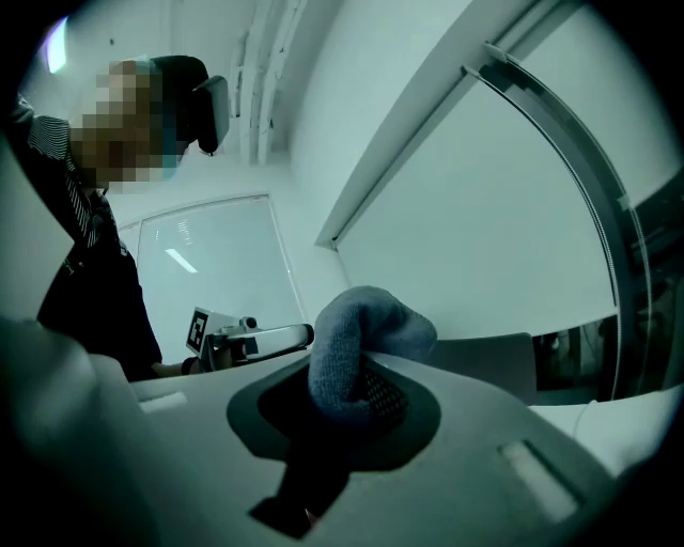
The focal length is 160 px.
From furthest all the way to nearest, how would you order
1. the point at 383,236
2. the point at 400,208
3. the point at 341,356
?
the point at 383,236 > the point at 400,208 > the point at 341,356

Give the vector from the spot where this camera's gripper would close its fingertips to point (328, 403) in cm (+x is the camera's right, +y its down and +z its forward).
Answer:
(0.0, 1.8, -3.4)

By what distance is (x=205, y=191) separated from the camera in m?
1.067

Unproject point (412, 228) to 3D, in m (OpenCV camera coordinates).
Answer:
(0.311, -0.188, 0.660)

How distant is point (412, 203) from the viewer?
624 millimetres

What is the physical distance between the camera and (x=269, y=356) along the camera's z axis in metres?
0.160

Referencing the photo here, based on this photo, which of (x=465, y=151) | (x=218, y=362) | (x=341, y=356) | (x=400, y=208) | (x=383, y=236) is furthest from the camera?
(x=383, y=236)

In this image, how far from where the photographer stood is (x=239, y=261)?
104.8 centimetres

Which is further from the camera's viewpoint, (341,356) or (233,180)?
(233,180)

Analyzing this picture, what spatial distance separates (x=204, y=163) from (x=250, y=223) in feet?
3.009

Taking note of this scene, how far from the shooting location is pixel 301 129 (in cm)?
103.7

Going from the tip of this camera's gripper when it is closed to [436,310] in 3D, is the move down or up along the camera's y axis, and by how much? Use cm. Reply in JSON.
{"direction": "down", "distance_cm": 12.1}

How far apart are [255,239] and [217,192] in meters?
0.597

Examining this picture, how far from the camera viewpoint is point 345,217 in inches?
41.01

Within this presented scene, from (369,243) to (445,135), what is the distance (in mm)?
648

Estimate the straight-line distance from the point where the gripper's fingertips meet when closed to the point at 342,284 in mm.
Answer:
1141

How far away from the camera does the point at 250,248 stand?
1.106 meters

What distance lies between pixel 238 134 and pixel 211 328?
1.864 metres

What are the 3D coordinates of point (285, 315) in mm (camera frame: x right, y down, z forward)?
(-379, 308, 1058)

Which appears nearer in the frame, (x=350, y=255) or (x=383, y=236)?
(x=383, y=236)

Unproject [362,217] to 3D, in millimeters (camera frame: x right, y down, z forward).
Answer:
(130, -319, 926)

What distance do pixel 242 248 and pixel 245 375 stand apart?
1248 mm

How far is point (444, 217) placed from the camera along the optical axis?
522 mm

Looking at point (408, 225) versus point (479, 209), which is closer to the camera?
point (479, 209)

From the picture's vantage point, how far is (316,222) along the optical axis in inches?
45.45

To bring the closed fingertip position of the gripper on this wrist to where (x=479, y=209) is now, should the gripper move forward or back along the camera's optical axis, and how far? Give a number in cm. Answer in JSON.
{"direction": "forward", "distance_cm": 30.1}

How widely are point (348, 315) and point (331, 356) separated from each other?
2.6 cm
